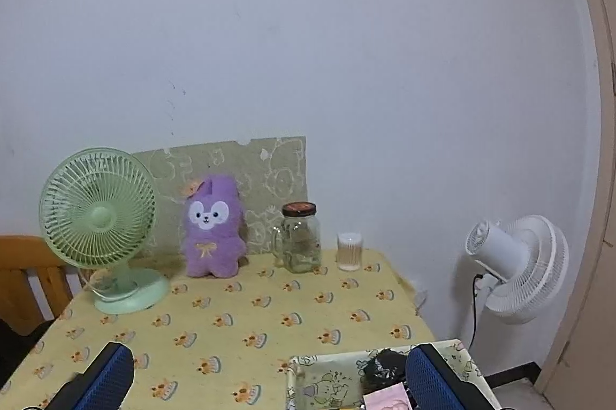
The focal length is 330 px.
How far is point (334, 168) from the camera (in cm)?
73.6
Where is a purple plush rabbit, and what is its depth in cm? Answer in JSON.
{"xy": [213, 247], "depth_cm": 68.6}
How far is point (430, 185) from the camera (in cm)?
75.0
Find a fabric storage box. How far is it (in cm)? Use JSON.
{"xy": [320, 383], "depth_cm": 32.7}
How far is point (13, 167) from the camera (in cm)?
69.4
